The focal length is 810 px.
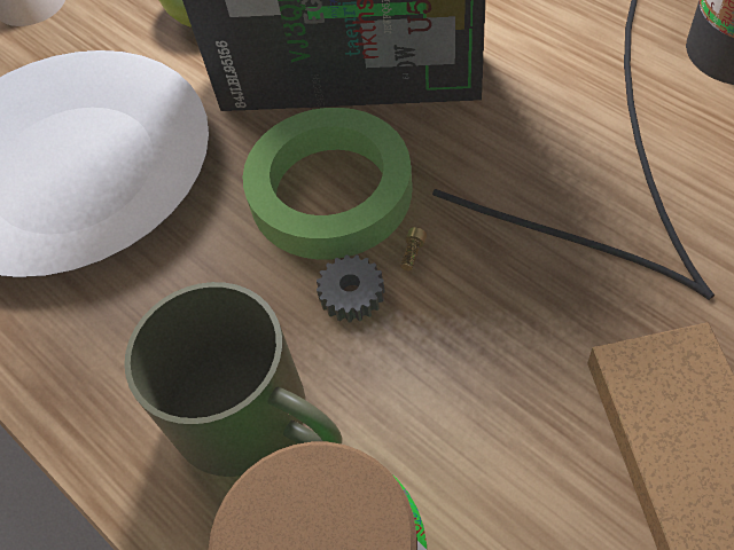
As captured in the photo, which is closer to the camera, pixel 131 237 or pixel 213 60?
pixel 131 237

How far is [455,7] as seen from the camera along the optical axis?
51.9cm

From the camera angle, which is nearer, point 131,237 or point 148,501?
point 148,501

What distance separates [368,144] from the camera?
55.4 centimetres

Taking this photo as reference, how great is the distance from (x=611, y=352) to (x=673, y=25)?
0.304 m

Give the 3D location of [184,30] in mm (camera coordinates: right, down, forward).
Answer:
(-148, -198, 659)

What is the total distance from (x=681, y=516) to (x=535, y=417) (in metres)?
0.093

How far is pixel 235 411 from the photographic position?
389mm

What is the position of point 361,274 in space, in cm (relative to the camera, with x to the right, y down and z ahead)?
(-0.3, 0.0, 50.2)

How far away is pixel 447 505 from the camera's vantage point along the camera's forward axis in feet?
1.423

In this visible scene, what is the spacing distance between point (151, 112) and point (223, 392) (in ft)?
0.776

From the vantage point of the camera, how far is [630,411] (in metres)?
0.429

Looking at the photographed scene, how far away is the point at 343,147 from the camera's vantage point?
0.573 metres

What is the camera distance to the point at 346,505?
12.03 inches

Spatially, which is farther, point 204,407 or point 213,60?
point 213,60

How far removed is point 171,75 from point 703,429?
436mm

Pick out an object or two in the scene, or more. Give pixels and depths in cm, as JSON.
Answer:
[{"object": "gear", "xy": [352, 299], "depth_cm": 49.3}, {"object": "plate", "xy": [61, 163], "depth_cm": 58.7}]

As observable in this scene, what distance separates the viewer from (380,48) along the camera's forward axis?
0.550 m
